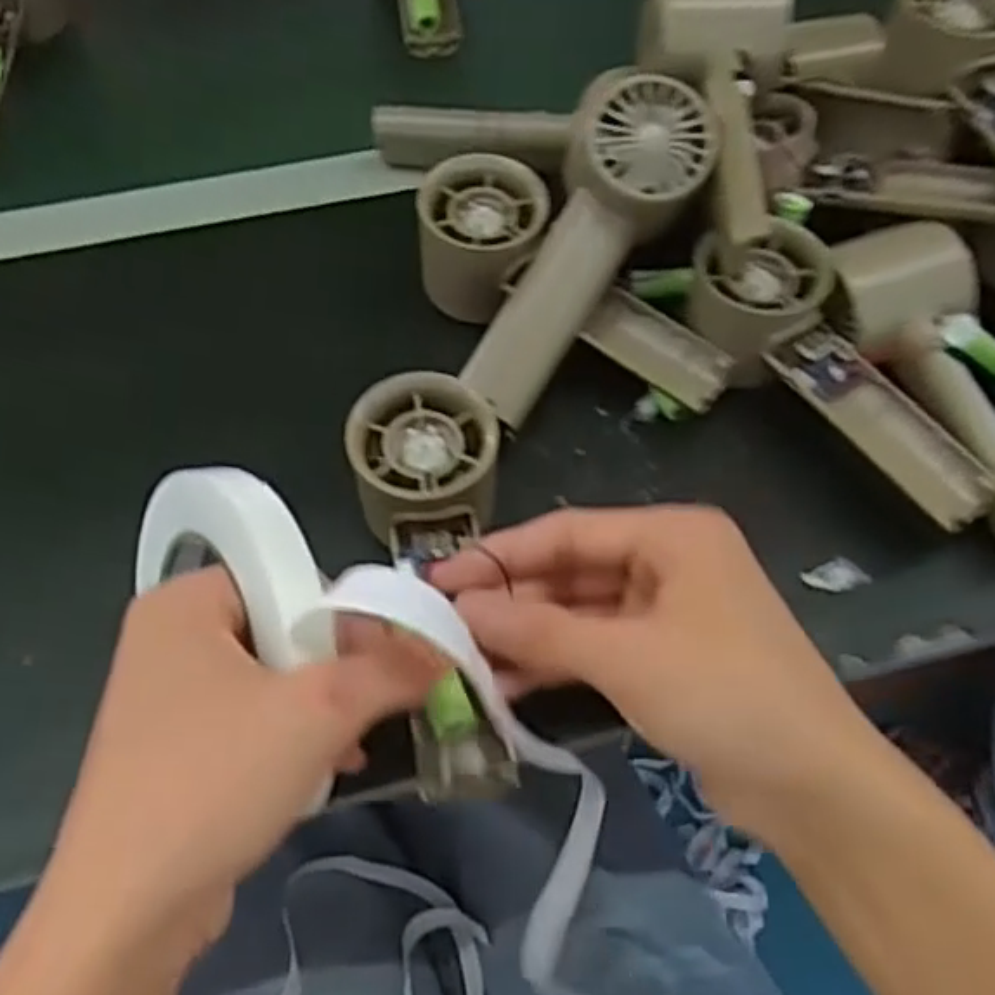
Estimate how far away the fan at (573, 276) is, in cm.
44.8
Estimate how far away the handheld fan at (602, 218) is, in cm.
42.6
